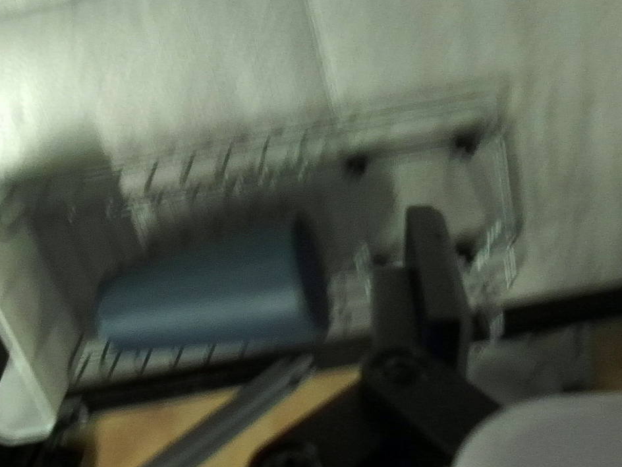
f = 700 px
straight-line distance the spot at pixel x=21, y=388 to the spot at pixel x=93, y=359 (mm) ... 75
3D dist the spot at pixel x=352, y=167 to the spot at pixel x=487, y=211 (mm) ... 106
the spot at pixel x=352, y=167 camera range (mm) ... 516
